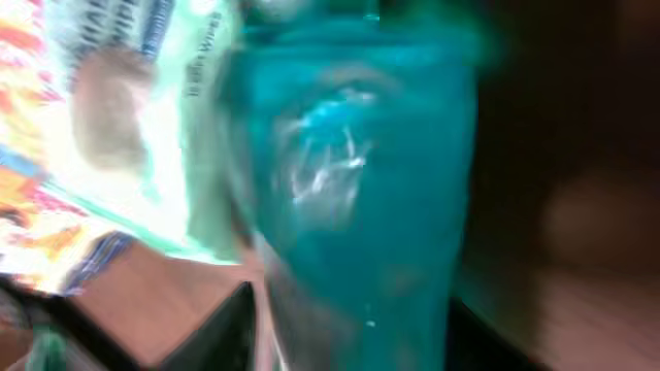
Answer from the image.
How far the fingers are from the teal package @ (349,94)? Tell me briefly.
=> The teal package @ (349,94) is located 0.062 m from the end effector's fingertips.
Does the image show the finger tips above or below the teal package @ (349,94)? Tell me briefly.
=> The finger tips appear below the teal package @ (349,94) in the image.
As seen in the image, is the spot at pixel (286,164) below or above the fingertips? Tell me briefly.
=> In the image, the spot at pixel (286,164) is above the fingertips.
